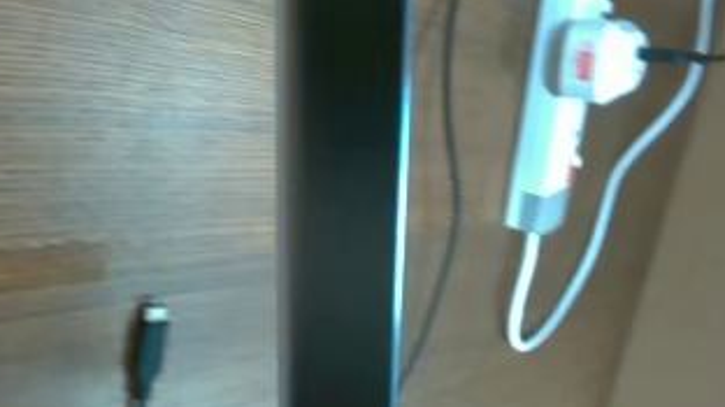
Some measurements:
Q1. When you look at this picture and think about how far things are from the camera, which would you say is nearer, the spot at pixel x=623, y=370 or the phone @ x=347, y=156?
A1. Should be the phone @ x=347, y=156.

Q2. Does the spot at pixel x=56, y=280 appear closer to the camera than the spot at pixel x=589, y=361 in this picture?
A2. Yes.

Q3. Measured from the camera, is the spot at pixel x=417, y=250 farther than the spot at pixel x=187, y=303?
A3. Yes.

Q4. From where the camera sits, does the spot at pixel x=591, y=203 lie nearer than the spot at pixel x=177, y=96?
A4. No.

